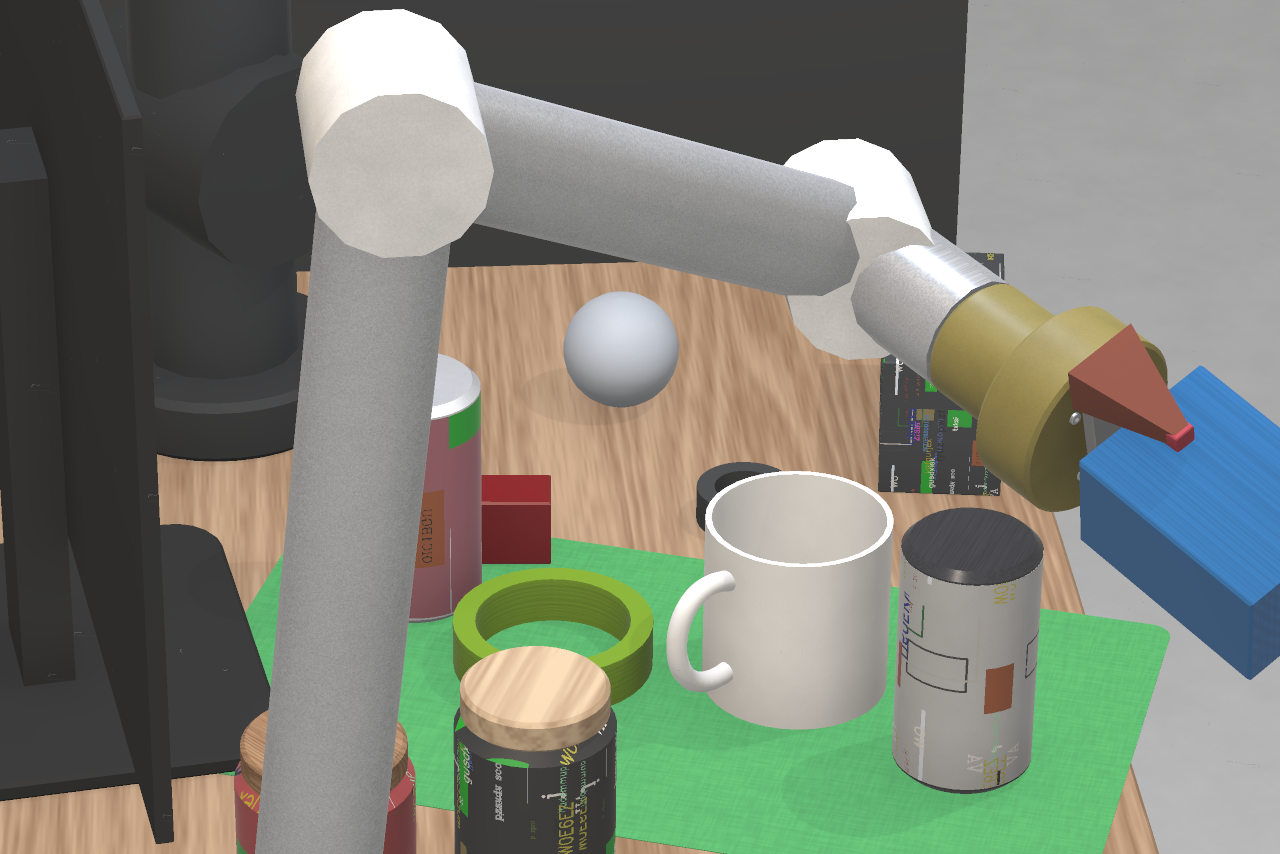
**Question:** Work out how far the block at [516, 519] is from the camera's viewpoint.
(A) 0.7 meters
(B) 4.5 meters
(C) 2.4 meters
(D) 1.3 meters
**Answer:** C

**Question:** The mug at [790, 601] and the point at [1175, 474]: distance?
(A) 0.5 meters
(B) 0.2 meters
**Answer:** A

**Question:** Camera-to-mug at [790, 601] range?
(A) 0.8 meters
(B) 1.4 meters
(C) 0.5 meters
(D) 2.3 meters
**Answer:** D

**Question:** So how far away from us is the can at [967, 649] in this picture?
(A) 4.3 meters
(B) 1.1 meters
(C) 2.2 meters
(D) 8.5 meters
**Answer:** C

